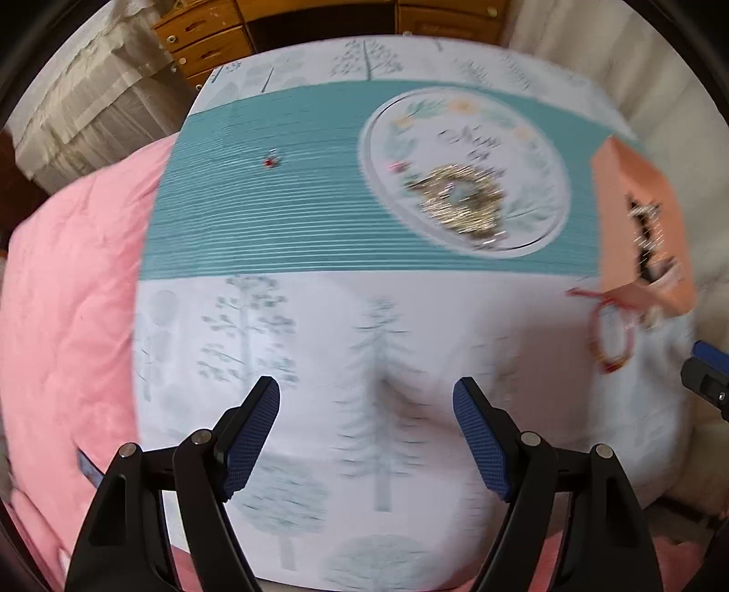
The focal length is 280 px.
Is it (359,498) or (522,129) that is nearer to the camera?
(359,498)

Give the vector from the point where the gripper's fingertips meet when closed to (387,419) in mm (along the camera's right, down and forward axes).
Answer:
(17, 42, 52)

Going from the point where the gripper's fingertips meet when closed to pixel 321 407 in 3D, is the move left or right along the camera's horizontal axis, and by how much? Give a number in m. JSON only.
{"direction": "left", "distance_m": 0.029}

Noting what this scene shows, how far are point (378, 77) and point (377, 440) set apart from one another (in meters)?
0.358

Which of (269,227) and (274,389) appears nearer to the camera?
(274,389)

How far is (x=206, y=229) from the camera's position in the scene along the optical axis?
0.218 meters

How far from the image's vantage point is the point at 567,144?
210mm

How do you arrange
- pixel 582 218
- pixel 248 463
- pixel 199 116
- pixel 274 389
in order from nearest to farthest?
pixel 248 463 → pixel 274 389 → pixel 582 218 → pixel 199 116

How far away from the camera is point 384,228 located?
0.205 meters

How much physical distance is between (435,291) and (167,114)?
1.314m

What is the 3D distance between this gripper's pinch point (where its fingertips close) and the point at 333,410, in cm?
7.0

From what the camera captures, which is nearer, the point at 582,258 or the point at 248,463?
the point at 248,463

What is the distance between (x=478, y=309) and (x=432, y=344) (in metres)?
0.042

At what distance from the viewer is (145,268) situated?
0.218m

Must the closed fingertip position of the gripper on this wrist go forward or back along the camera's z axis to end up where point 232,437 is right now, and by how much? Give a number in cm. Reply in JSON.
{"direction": "back", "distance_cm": 5.7}

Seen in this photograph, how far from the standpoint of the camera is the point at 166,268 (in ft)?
0.708

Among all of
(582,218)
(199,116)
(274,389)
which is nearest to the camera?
(274,389)

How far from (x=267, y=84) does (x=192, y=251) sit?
9.12 inches

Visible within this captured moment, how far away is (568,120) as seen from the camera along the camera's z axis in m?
0.217

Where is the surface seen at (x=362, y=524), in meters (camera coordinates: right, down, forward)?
(0.000, 0.167, 0.170)

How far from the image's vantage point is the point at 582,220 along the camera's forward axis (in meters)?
0.196

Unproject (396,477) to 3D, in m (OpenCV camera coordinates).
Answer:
(0.024, 0.122, 0.175)

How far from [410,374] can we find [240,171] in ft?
0.768

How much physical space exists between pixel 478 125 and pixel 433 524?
36.0 centimetres

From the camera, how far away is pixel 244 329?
0.657 ft

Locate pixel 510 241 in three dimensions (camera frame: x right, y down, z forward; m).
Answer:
(0.117, -0.053, 0.197)

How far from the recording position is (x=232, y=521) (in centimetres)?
17.4
